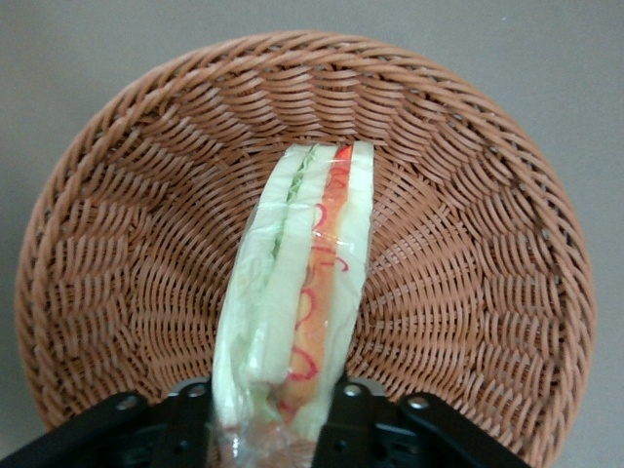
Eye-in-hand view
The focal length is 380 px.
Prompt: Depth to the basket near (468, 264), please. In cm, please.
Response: 22.5 cm

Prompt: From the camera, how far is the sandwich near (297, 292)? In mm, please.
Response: 138 mm

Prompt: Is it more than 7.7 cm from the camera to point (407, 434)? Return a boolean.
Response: true

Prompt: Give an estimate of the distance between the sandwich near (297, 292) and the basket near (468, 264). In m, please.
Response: 0.131 m

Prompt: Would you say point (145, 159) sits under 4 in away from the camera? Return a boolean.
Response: false

